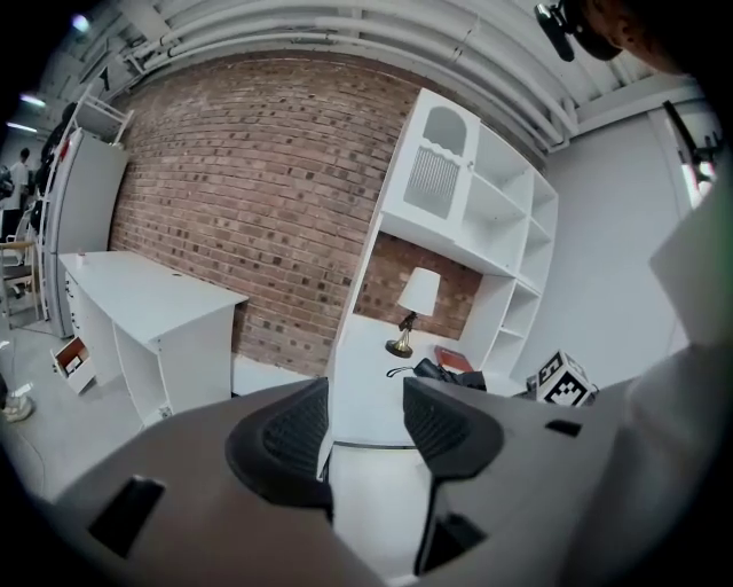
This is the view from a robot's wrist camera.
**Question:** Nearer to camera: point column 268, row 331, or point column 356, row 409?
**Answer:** point column 356, row 409

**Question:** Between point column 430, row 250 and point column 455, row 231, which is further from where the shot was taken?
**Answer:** point column 430, row 250

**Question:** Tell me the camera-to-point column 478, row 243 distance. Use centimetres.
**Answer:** 87.4 cm

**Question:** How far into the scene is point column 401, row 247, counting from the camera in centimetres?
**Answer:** 89.5 cm

